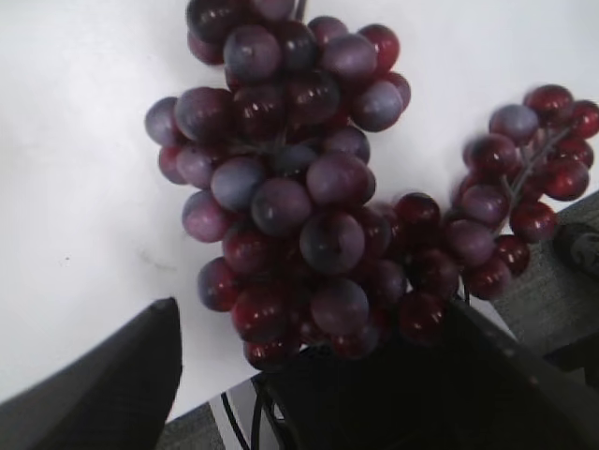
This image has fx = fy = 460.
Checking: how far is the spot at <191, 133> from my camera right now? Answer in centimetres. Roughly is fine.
The spot at <191, 133> sits about 16 centimetres away.
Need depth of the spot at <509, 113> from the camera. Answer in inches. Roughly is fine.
The depth is 8 inches.
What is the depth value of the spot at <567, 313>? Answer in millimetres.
Approximately 1148 millimetres.
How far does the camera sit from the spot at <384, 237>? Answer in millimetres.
I'd say 155 millimetres.
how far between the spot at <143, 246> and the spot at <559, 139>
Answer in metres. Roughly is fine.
About 0.19 metres apart.
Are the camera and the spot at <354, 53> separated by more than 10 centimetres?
yes
